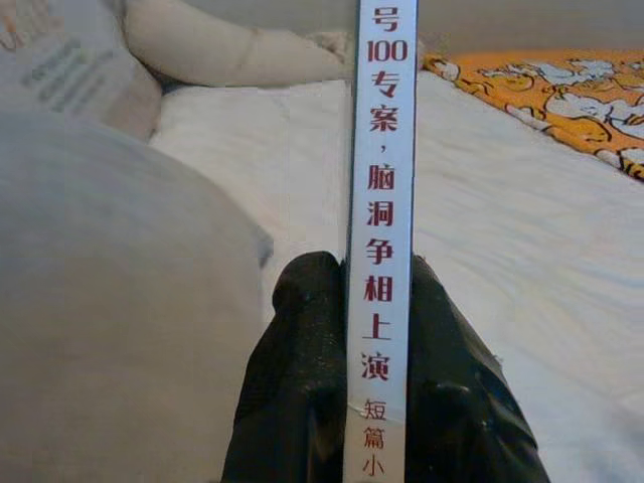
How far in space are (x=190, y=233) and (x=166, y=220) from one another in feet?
0.054

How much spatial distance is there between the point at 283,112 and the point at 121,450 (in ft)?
2.450

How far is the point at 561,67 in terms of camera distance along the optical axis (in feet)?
3.604

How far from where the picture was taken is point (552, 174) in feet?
2.036

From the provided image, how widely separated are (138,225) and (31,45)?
379 millimetres

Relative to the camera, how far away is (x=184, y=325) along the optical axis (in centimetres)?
19.6

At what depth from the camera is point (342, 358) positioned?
0.207ft

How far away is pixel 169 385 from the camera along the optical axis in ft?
0.552

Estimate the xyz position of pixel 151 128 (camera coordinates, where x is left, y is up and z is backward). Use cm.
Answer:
(31.1, 21.1, -73.6)

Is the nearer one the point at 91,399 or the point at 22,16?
the point at 91,399

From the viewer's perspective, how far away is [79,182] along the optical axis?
21.7 centimetres

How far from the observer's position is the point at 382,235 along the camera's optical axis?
67 millimetres

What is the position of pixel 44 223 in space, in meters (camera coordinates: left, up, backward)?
(0.124, 0.010, -0.181)

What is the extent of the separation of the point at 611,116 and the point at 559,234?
480 millimetres

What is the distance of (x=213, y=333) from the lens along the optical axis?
20.9 cm

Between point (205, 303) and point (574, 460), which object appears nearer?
point (205, 303)

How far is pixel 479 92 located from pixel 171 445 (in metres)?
0.967

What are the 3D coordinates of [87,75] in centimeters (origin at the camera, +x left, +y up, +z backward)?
(32.8, 23.5, -56.5)

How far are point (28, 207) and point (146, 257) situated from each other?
0.178 ft

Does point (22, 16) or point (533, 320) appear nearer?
point (533, 320)

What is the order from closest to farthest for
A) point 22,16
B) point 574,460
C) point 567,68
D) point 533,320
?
point 574,460 < point 533,320 < point 22,16 < point 567,68

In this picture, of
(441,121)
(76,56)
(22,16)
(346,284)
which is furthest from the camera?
(441,121)

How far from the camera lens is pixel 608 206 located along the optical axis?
54.9 centimetres
